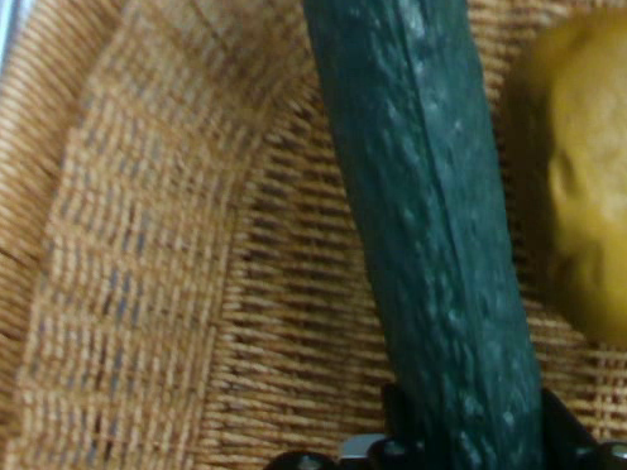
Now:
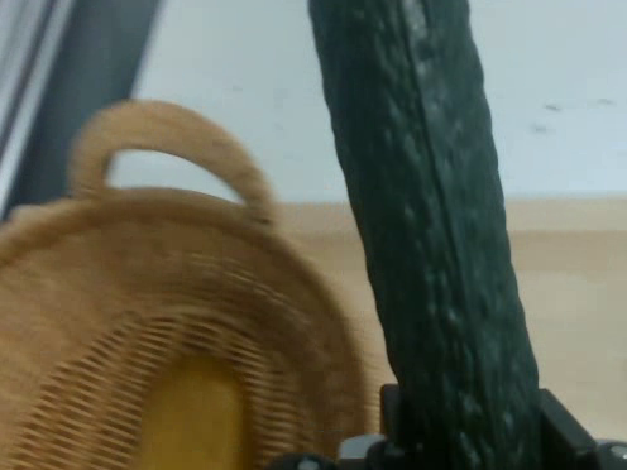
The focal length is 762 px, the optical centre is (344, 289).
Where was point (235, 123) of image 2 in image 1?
out of view
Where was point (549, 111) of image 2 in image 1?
out of view
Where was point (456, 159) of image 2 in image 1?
moved
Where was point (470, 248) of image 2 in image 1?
moved
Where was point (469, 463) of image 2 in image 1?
moved
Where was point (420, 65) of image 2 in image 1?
moved
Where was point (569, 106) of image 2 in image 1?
out of view
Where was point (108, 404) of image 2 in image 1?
hidden
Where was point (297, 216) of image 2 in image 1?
out of view
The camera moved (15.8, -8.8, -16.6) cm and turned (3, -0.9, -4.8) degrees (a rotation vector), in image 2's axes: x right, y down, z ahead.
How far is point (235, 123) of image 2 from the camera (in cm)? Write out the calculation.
Match in image 1: out of view, so can't triangulate
Depth ~ 46.3 cm
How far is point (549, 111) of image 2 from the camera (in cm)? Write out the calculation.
Match in image 1: out of view, so can't triangulate
Depth ~ 43.0 cm
